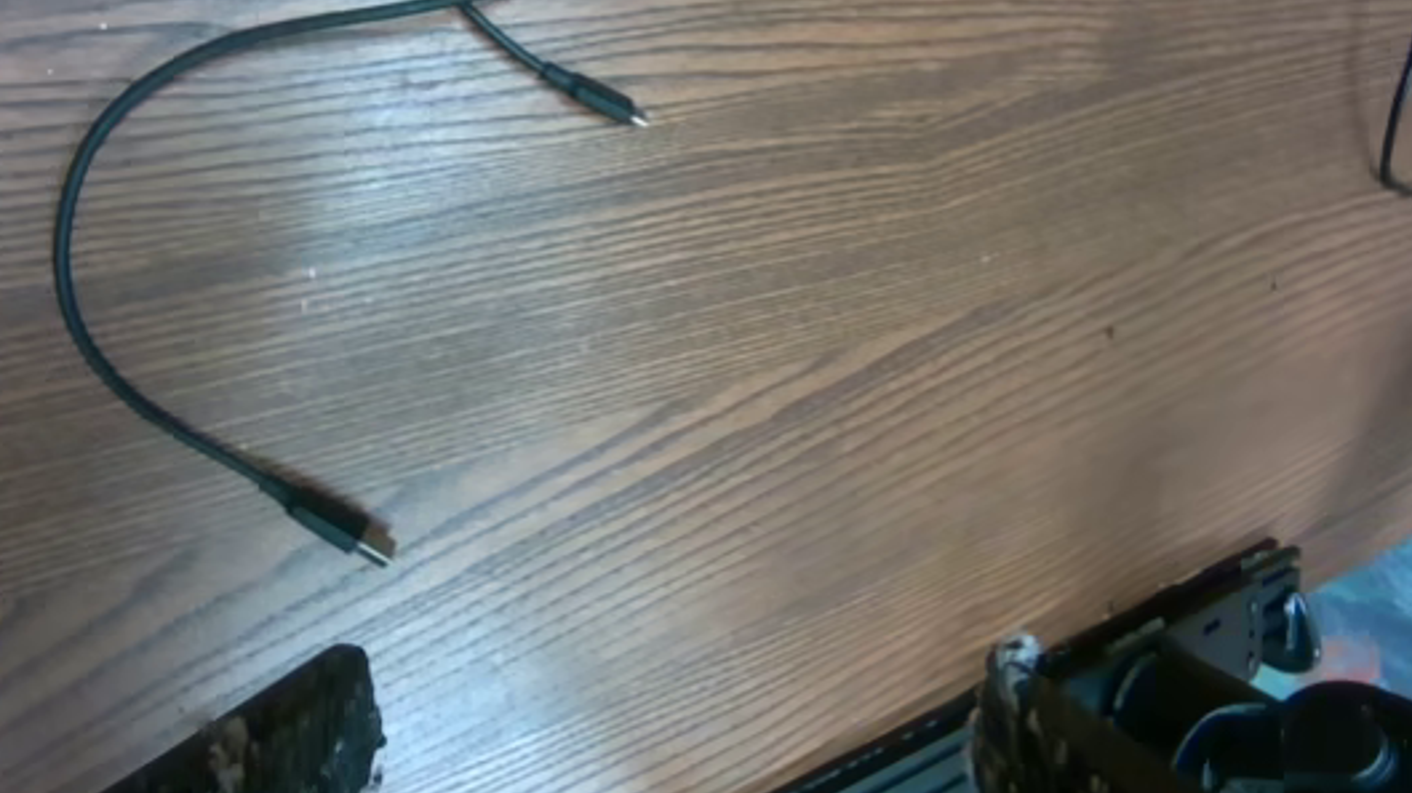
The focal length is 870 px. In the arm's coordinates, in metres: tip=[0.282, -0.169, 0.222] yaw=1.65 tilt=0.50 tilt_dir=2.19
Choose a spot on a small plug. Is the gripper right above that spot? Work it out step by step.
Small plug: at (321, 511)
Where the gripper would land: (401, 360)
Gap right in the image ~ -0.030 m
Gap up in the image ~ -0.050 m
Image right, in the arm's axes = (cos(yaw), sin(yaw)) = (cos(1.65), sin(1.65)) = (-0.079, 0.997)
Image up, in the arm's axes = (-sin(yaw), cos(yaw)) = (-0.997, -0.079)
Move = gap right * image right + gap up * image up = -0.030 * (-0.079, 0.997) + (-0.050) * (-0.997, -0.079) = (0.052, -0.026) m
Target = tip + move = (0.282, -0.169) + (0.052, -0.026) = (0.334, -0.195) m
Length of the move = sqrt(0.052**2 + (-0.026)**2) = 0.058 m
Lined up (within 0.02 m)? 0.058 >= 0.02, so no
